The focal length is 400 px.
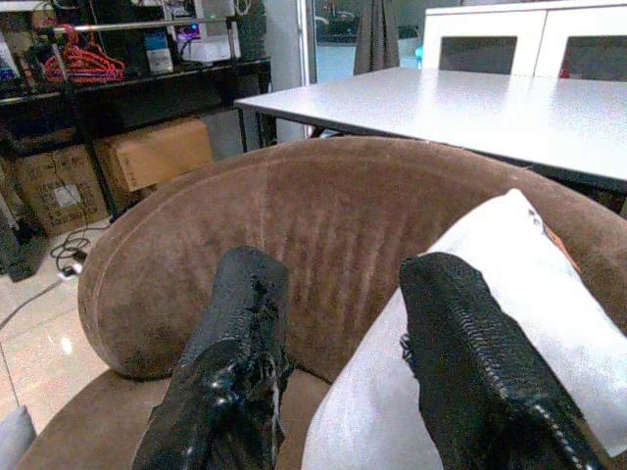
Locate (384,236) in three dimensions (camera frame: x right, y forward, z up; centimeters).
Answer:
(9.6, 55.1, -0.6)

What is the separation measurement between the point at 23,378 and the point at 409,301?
1493 mm

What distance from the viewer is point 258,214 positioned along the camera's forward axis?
640 millimetres

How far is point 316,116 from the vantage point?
811 mm

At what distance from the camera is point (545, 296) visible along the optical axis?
0.26 metres

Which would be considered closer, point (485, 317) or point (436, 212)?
point (485, 317)

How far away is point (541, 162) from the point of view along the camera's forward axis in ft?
1.76

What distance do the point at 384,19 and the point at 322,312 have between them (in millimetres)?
1486

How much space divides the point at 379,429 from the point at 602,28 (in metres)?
1.10

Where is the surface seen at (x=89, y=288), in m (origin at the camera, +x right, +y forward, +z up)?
(-0.350, 0.613, -0.086)

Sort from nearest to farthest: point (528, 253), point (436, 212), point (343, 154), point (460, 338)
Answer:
point (460, 338) → point (528, 253) → point (436, 212) → point (343, 154)

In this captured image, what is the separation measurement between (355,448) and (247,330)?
34.8cm

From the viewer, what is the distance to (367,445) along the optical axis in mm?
346

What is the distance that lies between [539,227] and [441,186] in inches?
7.95

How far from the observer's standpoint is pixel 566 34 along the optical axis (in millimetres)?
1001

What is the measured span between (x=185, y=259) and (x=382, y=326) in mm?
366

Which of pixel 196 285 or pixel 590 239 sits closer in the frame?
pixel 590 239

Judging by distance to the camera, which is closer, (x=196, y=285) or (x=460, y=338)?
(x=460, y=338)

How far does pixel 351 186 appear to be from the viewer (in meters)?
0.59

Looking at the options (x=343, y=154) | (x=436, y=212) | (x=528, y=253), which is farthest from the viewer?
(x=343, y=154)

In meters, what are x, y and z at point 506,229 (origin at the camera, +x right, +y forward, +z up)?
(0.161, 0.332, 0.003)

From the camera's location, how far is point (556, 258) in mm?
291

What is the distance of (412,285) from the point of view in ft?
0.31
